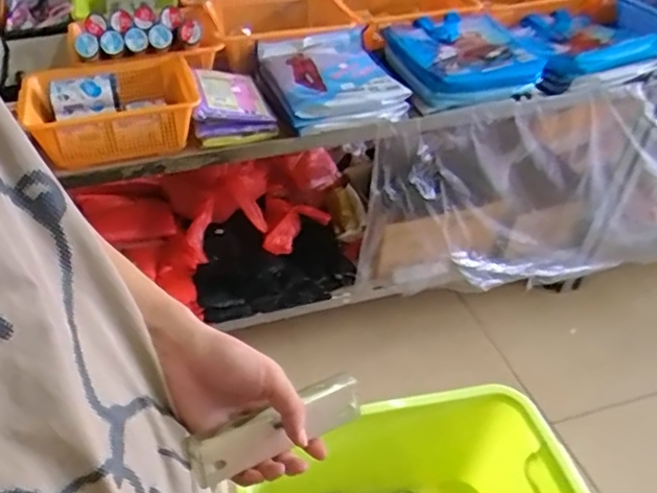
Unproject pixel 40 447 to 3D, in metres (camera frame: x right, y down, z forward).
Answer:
(-0.159, 0.111, 0.304)

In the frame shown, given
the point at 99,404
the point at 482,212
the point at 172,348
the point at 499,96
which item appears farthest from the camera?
the point at 482,212

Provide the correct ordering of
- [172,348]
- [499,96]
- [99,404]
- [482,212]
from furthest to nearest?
[482,212], [499,96], [172,348], [99,404]

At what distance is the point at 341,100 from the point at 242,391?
1087 millimetres

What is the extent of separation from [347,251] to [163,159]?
0.775 meters

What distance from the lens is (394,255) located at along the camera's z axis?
1890mm

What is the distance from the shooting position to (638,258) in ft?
7.347

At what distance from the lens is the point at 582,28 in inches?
76.78

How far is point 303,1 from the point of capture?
186.7 cm

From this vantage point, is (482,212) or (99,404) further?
(482,212)

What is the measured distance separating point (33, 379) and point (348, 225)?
62.72 inches

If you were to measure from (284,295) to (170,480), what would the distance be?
1339 millimetres

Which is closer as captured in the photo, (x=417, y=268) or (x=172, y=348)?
(x=172, y=348)

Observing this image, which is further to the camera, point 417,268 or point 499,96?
point 417,268

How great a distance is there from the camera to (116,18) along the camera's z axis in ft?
4.627

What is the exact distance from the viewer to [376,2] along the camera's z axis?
210.7 cm

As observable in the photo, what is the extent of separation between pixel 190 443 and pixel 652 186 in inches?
87.20

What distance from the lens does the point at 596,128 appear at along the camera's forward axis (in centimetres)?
187.1

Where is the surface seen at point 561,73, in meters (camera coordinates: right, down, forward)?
(0.558, -0.413, 1.525)

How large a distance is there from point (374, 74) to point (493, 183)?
1.669 feet

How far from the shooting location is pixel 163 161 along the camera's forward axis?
4.330 ft

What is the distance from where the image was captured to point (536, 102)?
161.2 centimetres

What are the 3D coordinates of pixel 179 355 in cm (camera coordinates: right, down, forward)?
(-11.5, 8.4, 43.8)
